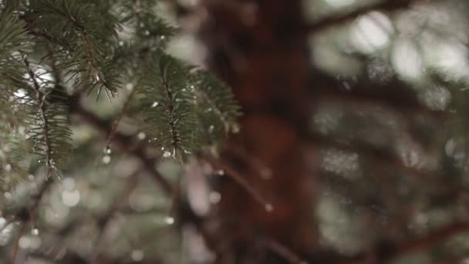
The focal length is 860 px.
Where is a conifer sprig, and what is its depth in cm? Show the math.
Position in the image: (47, 121)
Opposite edges: (25, 58), (56, 170)
Size in the image = sqrt((56 - 25)^2 + (170 - 58)^2) = 116 px
Actual size ≈ 8.0 cm
Depth = focal length * actual size / size in the image = 860 * 8.0 / 116 = 59.3 cm
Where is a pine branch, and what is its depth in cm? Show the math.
Position in the image: (214, 106)
Opposite edges: (201, 69), (224, 137)
Size in the image = sqrt((224 - 201)^2 + (137 - 69)^2) = 72 px
Actual size ≈ 5.6 cm
Depth = focal length * actual size / size in the image = 860 * 5.6 / 72 = 66.9 cm
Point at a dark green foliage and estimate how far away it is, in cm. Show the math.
Position in the image: (170, 106)
Opposite edges: (161, 52), (178, 157)
Size in the image = sqrt((178 - 161)^2 + (157 - 52)^2) = 106 px
Actual size ≈ 7.4 cm
Depth = focal length * actual size / size in the image = 860 * 7.4 / 106 = 60.0 cm
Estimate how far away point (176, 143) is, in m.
0.57
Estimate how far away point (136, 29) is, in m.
0.68
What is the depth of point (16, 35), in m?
0.55
